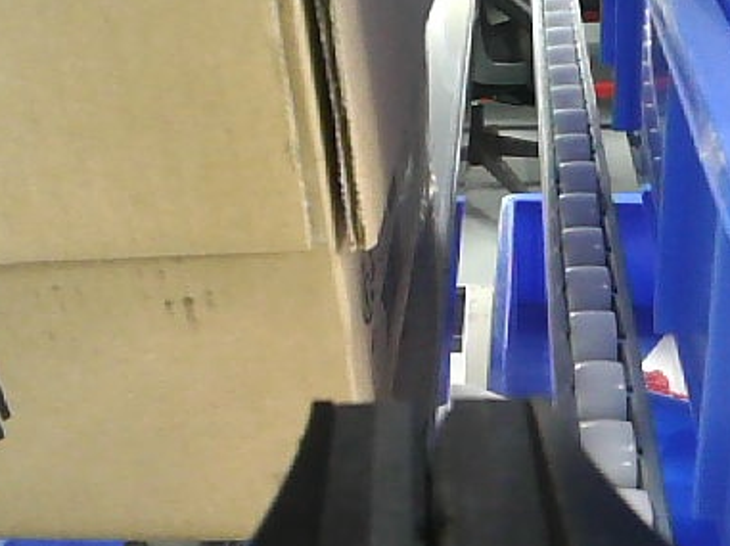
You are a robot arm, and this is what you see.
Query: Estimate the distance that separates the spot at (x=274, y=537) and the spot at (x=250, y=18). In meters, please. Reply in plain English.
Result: Around 0.156 meters.
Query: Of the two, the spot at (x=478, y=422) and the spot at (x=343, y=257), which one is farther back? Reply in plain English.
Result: Probably the spot at (x=343, y=257).
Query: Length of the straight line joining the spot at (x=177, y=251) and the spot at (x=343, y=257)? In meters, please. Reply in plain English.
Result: Roughly 0.046 meters in a straight line.
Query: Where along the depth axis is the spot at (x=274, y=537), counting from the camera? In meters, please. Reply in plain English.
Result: I'd say 0.084 meters.
